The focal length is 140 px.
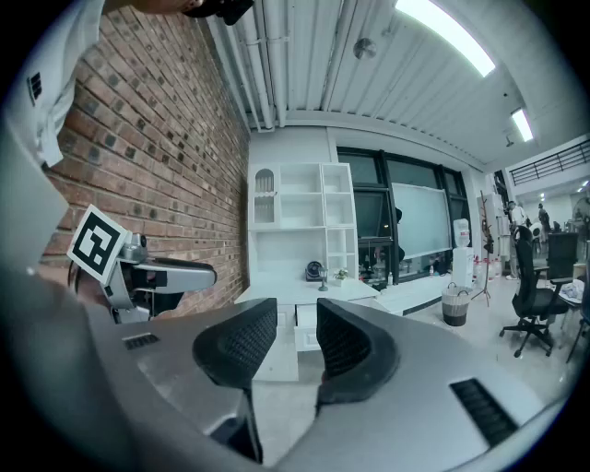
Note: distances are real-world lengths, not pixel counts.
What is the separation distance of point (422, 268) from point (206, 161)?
3.398 metres

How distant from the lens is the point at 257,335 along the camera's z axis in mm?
80

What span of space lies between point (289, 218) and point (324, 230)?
0.441 meters

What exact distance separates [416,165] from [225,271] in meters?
3.551

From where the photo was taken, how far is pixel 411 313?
1509 millimetres

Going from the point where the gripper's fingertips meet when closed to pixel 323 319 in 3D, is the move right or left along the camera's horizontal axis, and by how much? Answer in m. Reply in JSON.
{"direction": "right", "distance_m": 0.025}

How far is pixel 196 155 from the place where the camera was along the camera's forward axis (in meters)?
0.651

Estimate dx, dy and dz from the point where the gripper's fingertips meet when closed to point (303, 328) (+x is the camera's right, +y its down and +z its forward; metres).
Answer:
(0.041, 0.425, 0.499)

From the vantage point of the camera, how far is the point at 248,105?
1.430 metres

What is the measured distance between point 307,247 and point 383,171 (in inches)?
72.66

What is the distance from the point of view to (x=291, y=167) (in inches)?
53.32

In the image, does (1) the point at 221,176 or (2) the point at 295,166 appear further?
(2) the point at 295,166

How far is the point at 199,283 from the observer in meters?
0.163

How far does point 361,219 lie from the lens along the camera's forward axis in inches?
79.73

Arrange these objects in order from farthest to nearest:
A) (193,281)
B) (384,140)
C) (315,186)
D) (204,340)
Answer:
(384,140), (315,186), (193,281), (204,340)

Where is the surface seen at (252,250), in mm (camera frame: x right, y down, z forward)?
(-430, 183, 1308)

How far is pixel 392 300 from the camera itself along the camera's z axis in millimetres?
1544

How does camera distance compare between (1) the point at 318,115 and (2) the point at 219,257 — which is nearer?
(2) the point at 219,257

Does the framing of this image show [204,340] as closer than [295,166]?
Yes

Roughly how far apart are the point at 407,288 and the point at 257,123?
9.991ft

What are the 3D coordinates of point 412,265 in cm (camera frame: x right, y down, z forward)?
(205.9, 61.7, 203.7)

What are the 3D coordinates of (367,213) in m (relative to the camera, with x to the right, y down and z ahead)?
(1.100, -0.280, 2.037)

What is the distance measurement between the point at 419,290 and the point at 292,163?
2452mm

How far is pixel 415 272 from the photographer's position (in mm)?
2033

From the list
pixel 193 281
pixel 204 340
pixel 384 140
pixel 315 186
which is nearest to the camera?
pixel 204 340

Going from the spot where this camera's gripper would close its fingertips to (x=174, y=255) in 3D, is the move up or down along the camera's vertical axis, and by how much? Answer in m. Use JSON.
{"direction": "down", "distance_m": 0.059}

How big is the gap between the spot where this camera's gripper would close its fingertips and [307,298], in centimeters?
90.3
